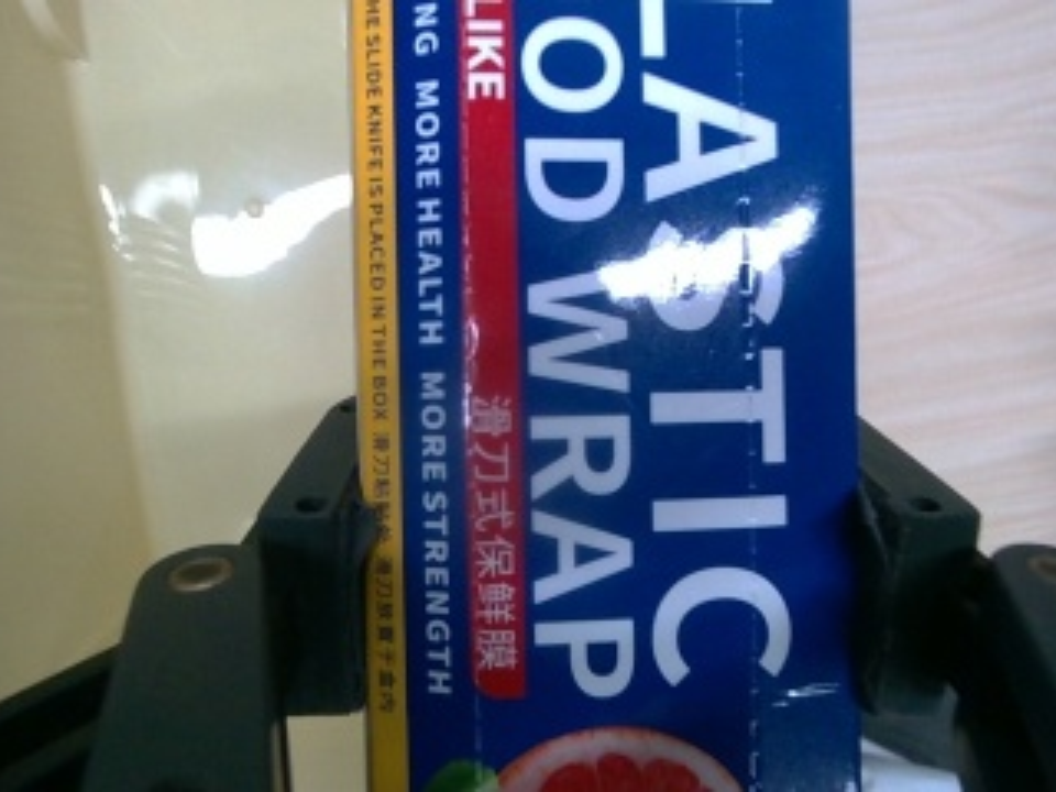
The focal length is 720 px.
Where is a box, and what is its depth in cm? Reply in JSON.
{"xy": [602, 156], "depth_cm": 7.9}
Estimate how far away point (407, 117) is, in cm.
7.8
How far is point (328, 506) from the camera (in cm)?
7.4
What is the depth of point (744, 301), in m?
0.079
